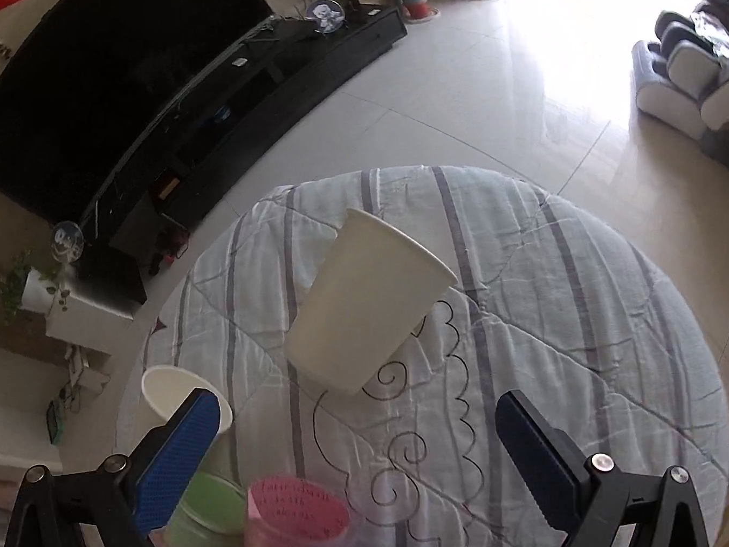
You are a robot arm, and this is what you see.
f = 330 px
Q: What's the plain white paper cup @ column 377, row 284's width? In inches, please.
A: Somewhere near 2.3 in.
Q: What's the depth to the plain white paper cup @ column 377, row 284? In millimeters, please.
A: Roughly 163 mm.
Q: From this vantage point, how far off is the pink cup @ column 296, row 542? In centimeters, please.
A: Approximately 13.4 cm.
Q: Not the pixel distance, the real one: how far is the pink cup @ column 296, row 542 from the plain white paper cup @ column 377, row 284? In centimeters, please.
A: The distance is about 14.0 cm.
